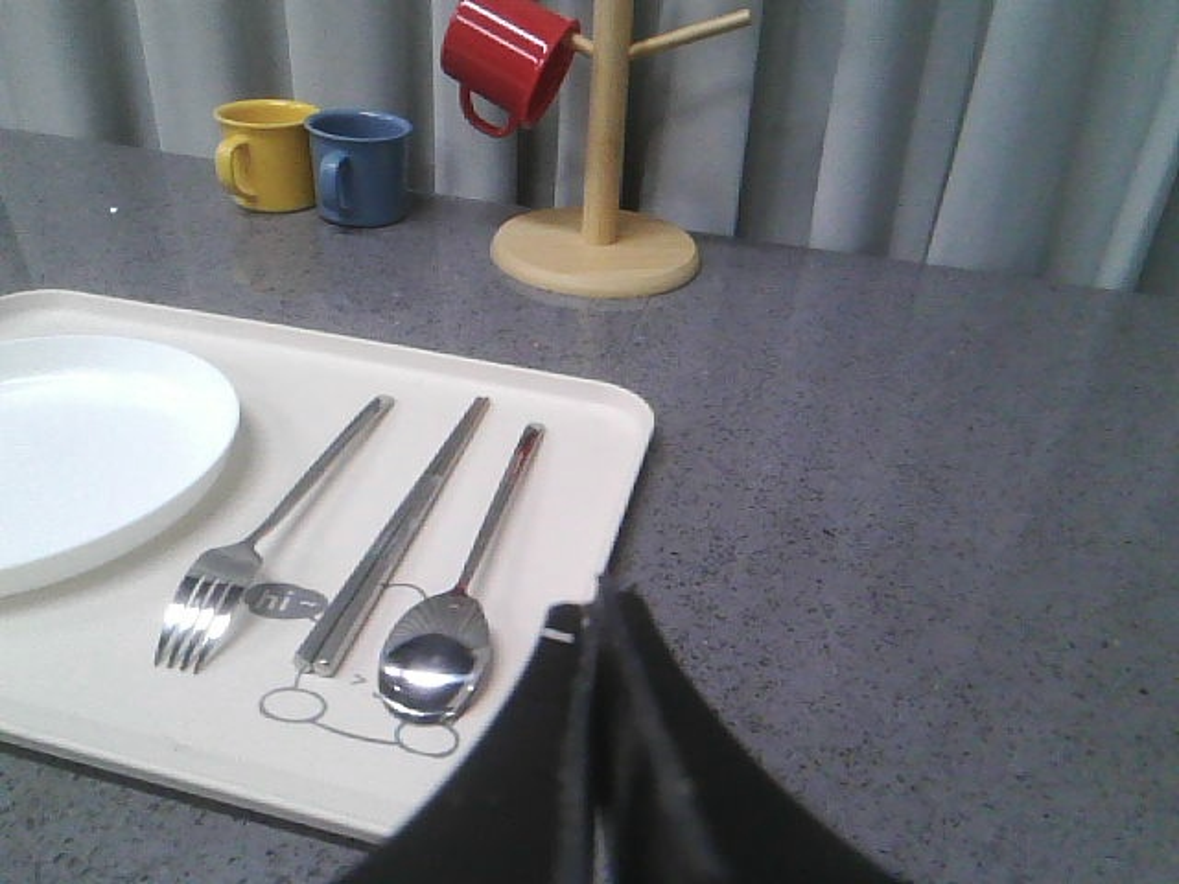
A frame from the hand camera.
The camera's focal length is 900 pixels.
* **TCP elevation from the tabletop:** 158 millimeters
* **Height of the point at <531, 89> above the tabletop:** 115 millimeters
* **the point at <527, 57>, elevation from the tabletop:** 133 millimeters
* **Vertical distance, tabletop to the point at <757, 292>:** 0 millimeters
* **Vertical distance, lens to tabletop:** 247 millimeters
